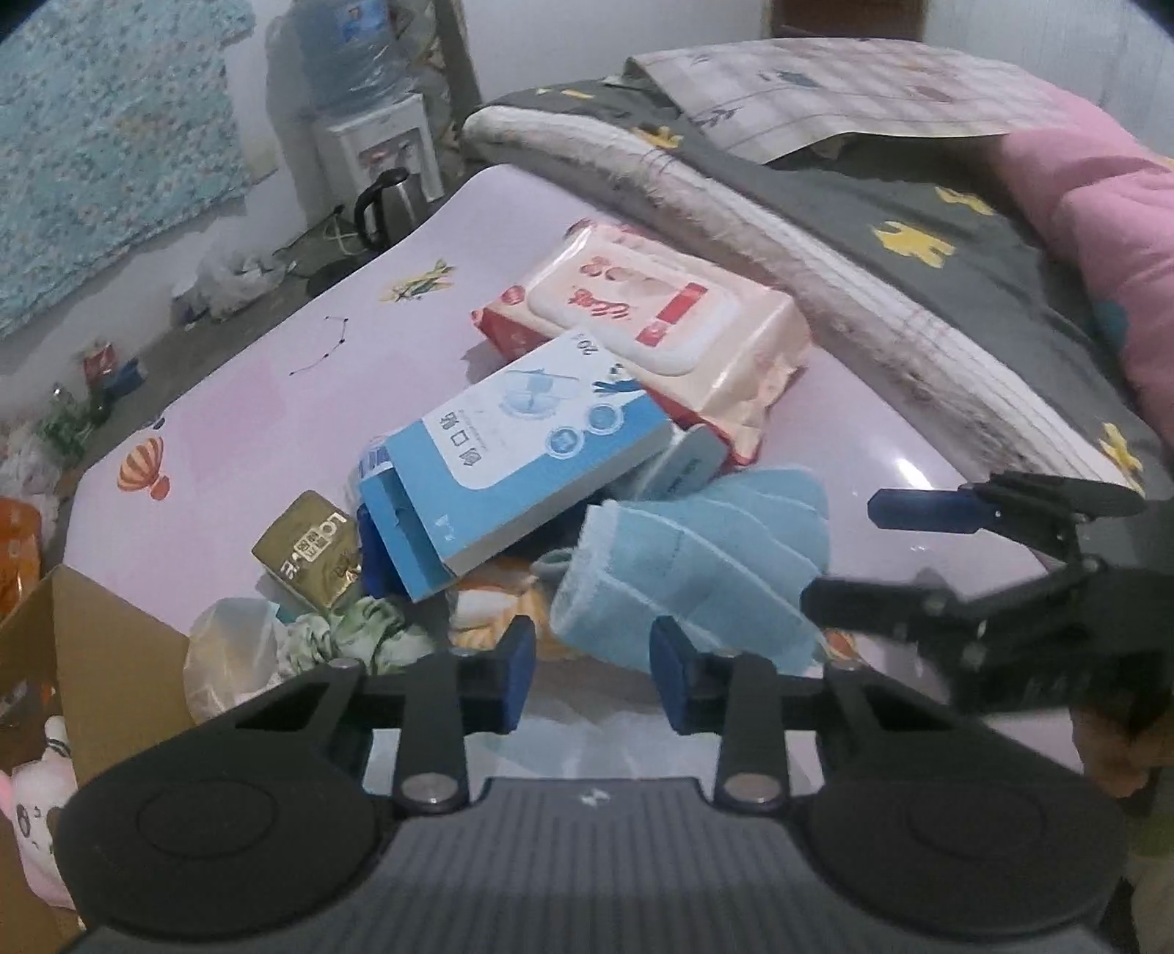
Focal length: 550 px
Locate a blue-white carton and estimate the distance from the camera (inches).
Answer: x=514, y=456, 8.9 inches
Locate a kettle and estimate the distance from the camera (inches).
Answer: x=386, y=199, 46.0 inches
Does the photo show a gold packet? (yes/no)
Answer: yes
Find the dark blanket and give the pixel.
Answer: x=918, y=243
